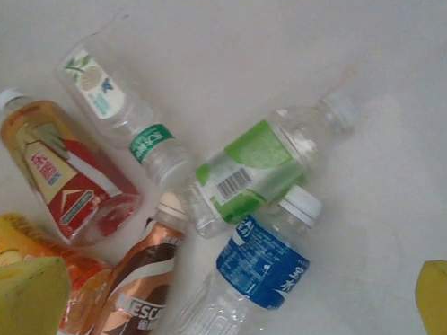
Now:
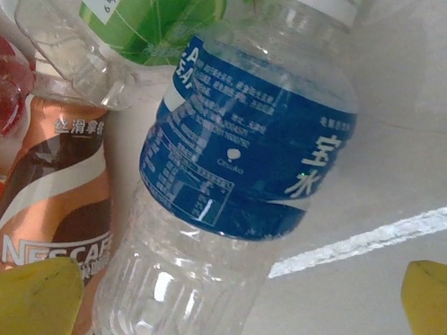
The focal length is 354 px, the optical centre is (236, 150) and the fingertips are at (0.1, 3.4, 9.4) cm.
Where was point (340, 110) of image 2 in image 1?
[305, 258]
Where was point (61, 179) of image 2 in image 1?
[157, 267]
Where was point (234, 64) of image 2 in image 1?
[271, 233]
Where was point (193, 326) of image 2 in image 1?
out of view
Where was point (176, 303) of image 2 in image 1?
[224, 331]
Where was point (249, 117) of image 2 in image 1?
[274, 254]
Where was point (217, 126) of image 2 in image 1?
[262, 255]
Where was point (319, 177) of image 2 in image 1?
[293, 283]
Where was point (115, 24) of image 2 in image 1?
[224, 207]
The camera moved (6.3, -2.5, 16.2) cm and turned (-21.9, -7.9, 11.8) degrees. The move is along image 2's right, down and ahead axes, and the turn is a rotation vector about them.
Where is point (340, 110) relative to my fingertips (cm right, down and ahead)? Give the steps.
Same point in image 1: (305, 258)
Lens distortion: small, but the point shifts too little to triangulate reliably
Estimated depth ~ 9.2 cm
Right of the camera = (x - centre x) * depth / focal length = (340 - 236) * 9.2 / 354 = 2.7 cm
Down from the camera = (y - centre y) * depth / focal length = (110 - 150) * 9.2 / 354 = -1.0 cm
From the fingertips = (right, down, depth) - fingertips = (2.7, -1.0, 9.2) - (0.1, 3.4, 9.4) = (2.6, -4.4, -0.2) cm
Between the fingers? no
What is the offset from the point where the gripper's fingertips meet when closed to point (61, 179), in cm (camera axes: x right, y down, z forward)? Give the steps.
Same point in image 1: (157, 267)
Lens distortion: small
With the camera's turn undone = (157, 267) rotated by (21.9, 7.9, -11.8) degrees = (220, 135)
Disparity in x = 220 - 61 = 159 px
Pixels from centre = 220 - 236 = -16 px
Depth = (focal length * move right - pixels from centre * move ahead) / disparity = (354 * 6.3 - (-16) * 16.2) / 159 = (2230.2 - (-259.2)) / 159 = 2489.4 / 159 = 15.7 cm
Right of the camera = (x - centre x) * depth / focal length = (61 - 236) * 15.7 / 354 = -7.8 cm
Down from the camera = (y - centre y) * depth / focal length = (179 - 150) * 15.7 / 354 = 1.3 cm
From the fingertips = (right, down, depth) - fingertips = (-7.8, 1.3, 15.7) - (0.1, 3.4, 9.4) = (-7.9, -2.1, 6.3) cm
Between the fingers? no
